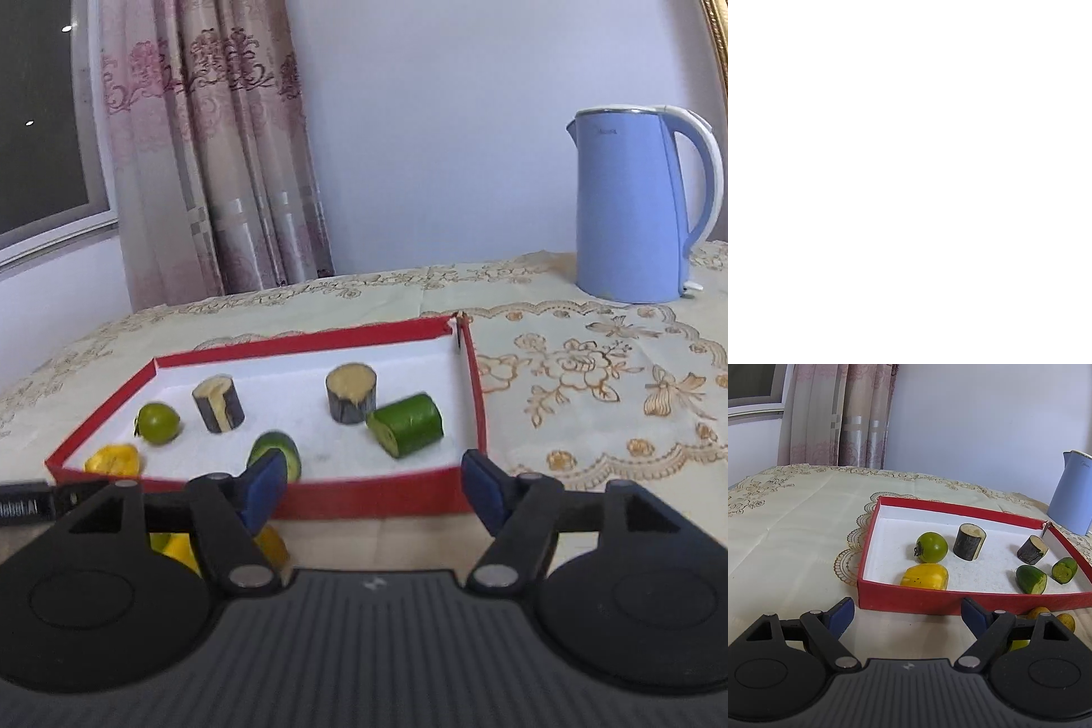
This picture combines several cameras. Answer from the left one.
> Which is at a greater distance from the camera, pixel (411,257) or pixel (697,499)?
Pixel (411,257).
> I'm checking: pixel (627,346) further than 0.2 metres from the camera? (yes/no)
Yes.
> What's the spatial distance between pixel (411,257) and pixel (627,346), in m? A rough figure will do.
1.01 metres.
